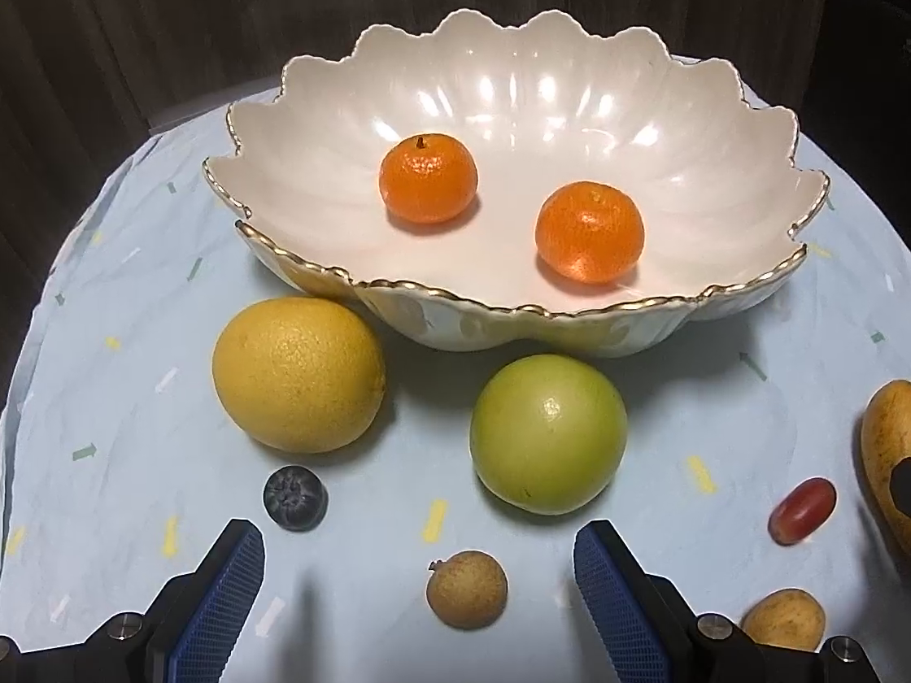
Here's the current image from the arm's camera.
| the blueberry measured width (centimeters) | 2 |
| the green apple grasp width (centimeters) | 5 |
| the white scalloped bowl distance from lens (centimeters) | 27 |
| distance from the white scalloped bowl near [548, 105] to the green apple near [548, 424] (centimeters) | 25 |
